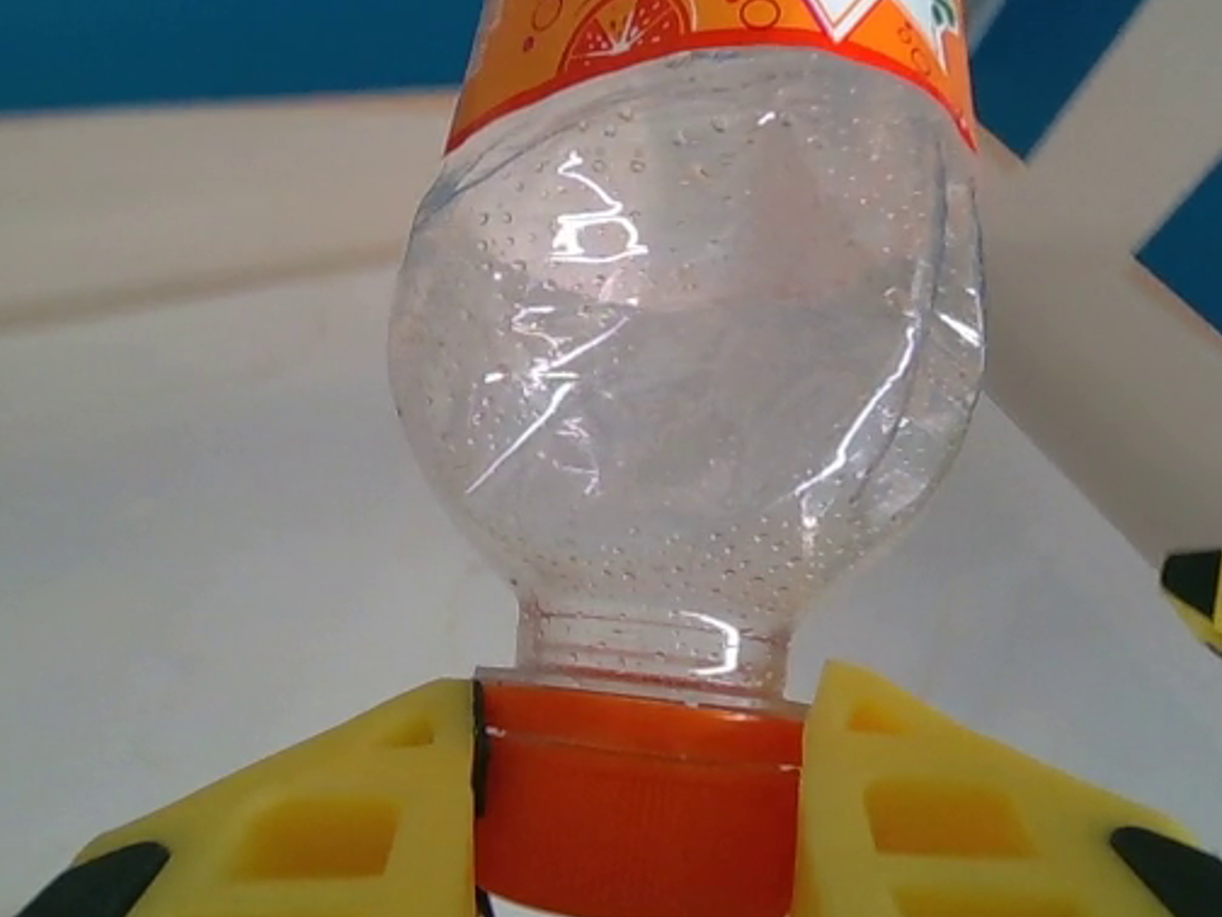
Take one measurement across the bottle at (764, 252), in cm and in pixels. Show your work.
True size ≈ 5.6 cm
Edges: (408, 252), (978, 252)
Size in the image = 978 - 408 = 570 px
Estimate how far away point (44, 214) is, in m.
0.48
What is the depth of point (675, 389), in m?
0.08
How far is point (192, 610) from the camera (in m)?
0.44
